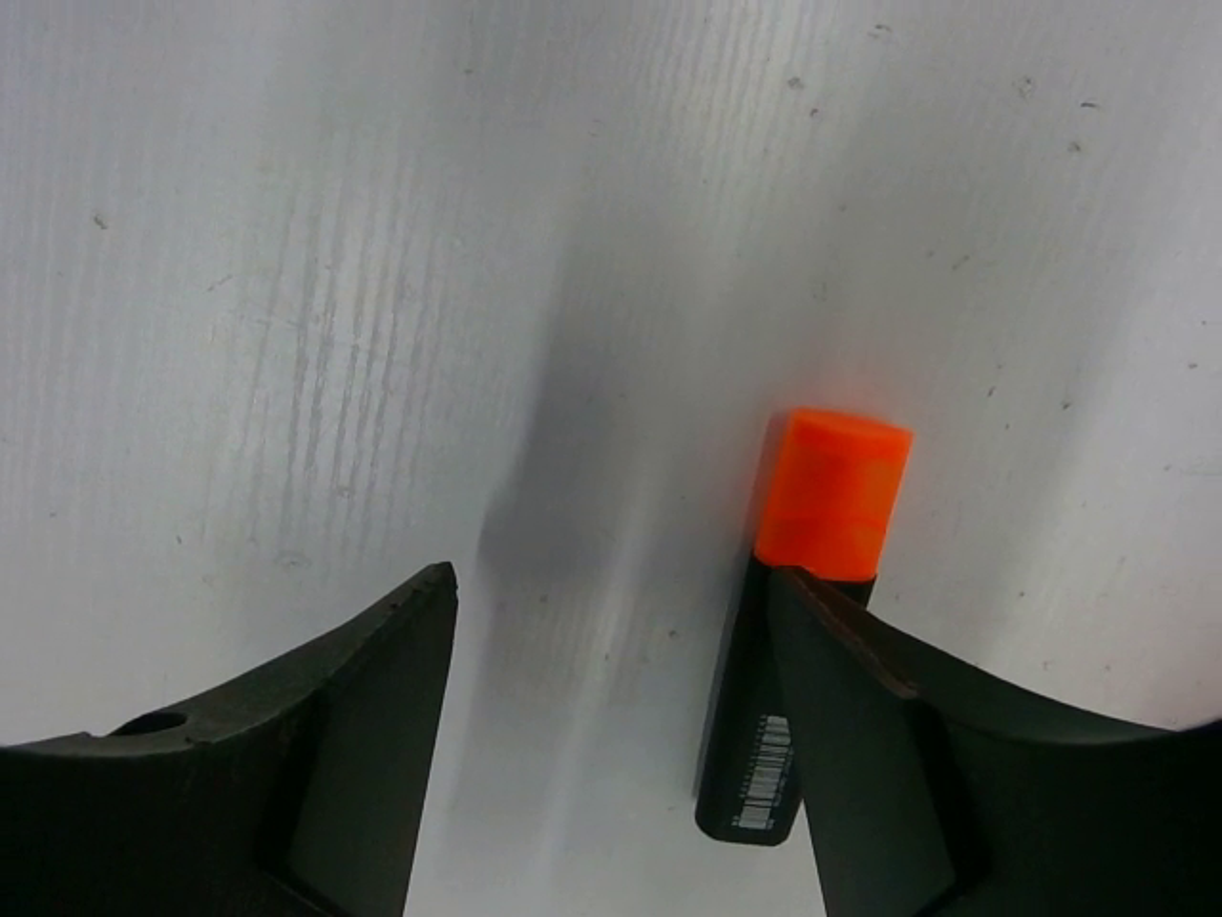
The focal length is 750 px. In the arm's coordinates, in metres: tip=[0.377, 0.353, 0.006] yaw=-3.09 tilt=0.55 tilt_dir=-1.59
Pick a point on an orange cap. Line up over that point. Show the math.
Orange cap: at (833, 488)
Spot straight below the gripper: (607, 548)
Gap right in the image ≈ 0.043 m
Gap up in the image ≈ 0.019 m
Image right, in the arm's axes = (cos(yaw), sin(yaw)) = (cos(-3.09), sin(-3.09)) = (-0.999, -0.052)
Image up, in the arm's axes = (-sin(yaw), cos(yaw)) = (0.052, -0.999)
Move = gap right · image right + gap up · image up = 0.043 · (-0.999, -0.052) + 0.019 · (0.052, -0.999) = (-0.042, -0.021) m
New position = tip + move = (0.377, 0.353) + (-0.042, -0.021) = (0.335, 0.332) m
Length of the move = √((-0.042)² + (-0.021)²) = 0.047 m
Already lined up (within 0.02 m)? 0.047 ≥ 0.02, so no
